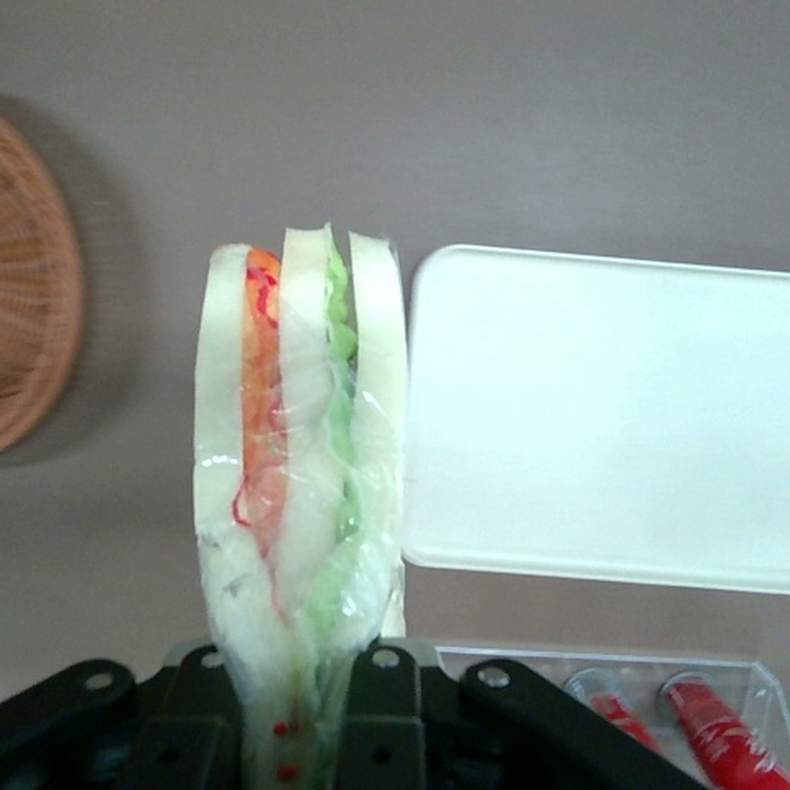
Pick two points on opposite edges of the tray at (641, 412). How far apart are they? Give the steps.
Real size ≈ 26.6 cm
Opposite edges: (630, 581), (654, 263)
Size in pixels = sqrt((654 - 630)^2 + (581 - 263)^2) = 319 px
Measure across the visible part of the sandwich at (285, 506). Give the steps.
Real size ≈ 3.9 cm
Opposite edges: (194, 505), (401, 508)
Size in pixels = sqrt((401 - 194)^2 + (508 - 505)^2) = 207 px
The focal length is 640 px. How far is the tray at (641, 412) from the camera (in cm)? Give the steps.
Depth = focal length * real size / size in pixels = 640 * 26.6 / 319 = 53.4 cm
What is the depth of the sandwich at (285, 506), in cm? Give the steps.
Depth = focal length * real size / size in pixels = 640 * 3.9 / 207 = 12.1 cm
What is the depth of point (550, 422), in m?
0.516
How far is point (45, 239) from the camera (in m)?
0.440
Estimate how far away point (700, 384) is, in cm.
50.8
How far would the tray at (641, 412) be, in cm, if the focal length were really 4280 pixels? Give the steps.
Depth = focal length * real size / size in pixels = 4280 * 26.6 / 319 = 356.9 cm
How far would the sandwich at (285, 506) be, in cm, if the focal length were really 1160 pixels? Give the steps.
Depth = focal length * real size / size in pixels = 1160 * 3.9 / 207 = 21.9 cm
